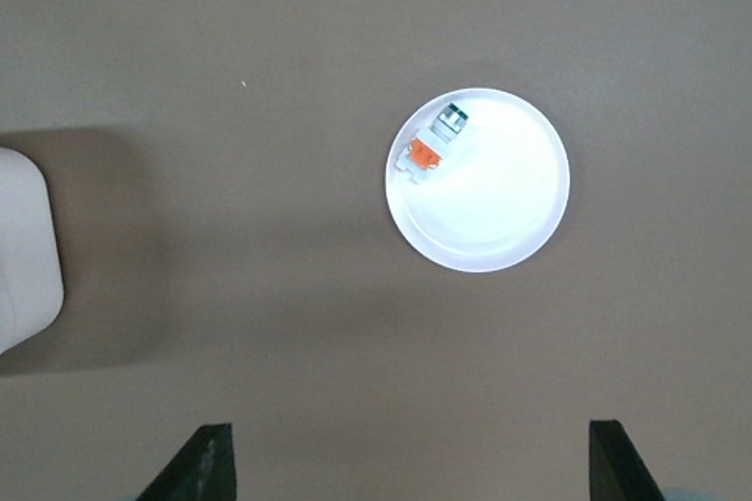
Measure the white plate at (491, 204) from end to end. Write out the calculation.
Real span ≈ 18.5 cm
Edges: (477, 87), (477, 271)
Span in the image = 271 - 87 = 184 px
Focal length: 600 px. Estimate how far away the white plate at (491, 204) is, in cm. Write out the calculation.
Distance from the camera = focal length × real span / span in the image = 600 × 18.5 / 184 = 60.3 cm
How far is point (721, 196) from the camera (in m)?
0.617
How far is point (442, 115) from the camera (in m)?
0.587
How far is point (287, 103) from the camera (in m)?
0.614
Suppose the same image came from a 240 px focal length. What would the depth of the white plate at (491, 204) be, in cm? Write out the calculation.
Distance from the camera = focal length × real span / span in the image = 240 × 18.5 / 184 = 24.1 cm
